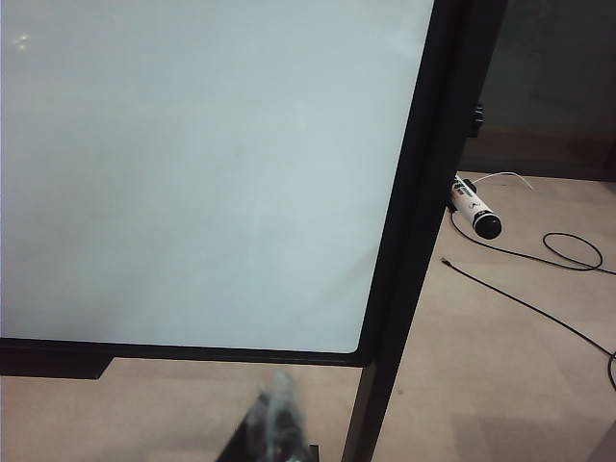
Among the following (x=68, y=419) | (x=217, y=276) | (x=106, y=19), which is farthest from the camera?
(x=68, y=419)

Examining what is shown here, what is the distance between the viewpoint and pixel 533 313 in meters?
1.541

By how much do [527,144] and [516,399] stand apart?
183.3 cm

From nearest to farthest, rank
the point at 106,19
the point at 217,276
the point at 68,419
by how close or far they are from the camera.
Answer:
the point at 106,19 → the point at 217,276 → the point at 68,419

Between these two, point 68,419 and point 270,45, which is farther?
point 68,419

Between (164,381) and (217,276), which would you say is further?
(164,381)

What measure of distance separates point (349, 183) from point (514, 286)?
157.1 centimetres

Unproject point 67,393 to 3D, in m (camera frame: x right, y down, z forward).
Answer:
(-0.647, 0.431, 1.157)

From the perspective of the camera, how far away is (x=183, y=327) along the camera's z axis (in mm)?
362

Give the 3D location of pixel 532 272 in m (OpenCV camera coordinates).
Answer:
(0.879, 0.173, 1.764)

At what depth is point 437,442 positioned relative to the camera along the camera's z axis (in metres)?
1.065

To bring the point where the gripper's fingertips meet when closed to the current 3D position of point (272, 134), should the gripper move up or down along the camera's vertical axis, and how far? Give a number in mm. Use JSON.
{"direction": "up", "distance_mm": 99}

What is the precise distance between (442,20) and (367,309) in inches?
8.60

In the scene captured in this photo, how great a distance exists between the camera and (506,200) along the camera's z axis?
2.332m

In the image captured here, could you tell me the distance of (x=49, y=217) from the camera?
1.005 feet

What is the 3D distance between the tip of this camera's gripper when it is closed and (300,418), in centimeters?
115.9

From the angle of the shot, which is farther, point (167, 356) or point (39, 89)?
point (167, 356)

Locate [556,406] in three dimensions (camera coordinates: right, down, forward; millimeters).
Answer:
(664, 483, 1199)

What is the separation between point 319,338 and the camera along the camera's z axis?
0.378m

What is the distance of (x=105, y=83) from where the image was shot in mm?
263

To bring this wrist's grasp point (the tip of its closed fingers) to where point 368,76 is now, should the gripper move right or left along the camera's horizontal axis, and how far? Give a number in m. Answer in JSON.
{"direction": "right", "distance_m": 0.042}

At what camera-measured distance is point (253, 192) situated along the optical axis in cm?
30.4

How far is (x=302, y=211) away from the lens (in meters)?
0.313

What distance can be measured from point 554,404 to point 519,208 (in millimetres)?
1291

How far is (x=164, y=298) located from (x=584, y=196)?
2.739m

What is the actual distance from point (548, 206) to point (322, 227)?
7.763ft

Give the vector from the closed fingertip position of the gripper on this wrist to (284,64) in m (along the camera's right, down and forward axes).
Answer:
(-0.008, -0.135, 0.165)
